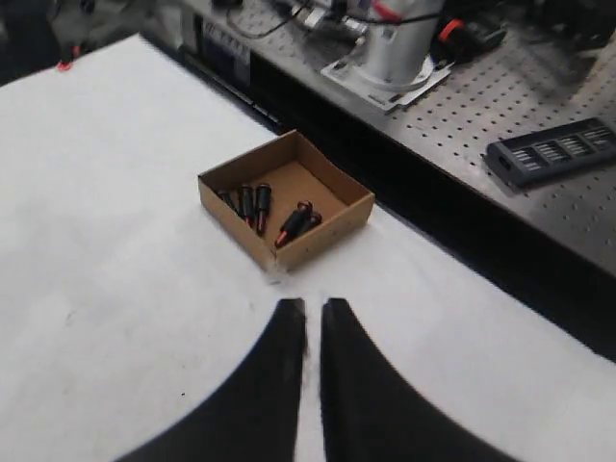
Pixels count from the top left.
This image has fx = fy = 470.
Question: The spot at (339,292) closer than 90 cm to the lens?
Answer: yes

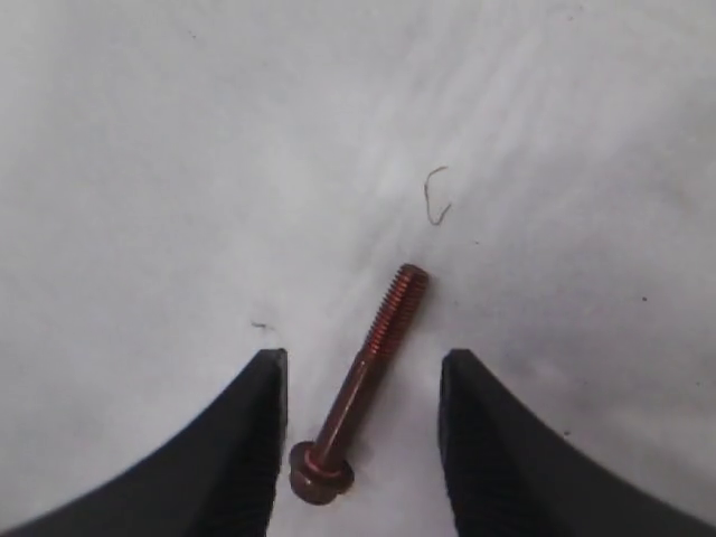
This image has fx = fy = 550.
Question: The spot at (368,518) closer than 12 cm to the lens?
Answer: no

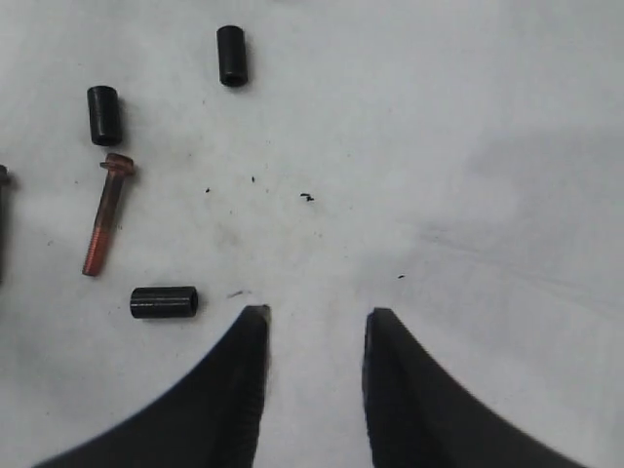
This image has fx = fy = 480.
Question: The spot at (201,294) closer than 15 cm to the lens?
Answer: no

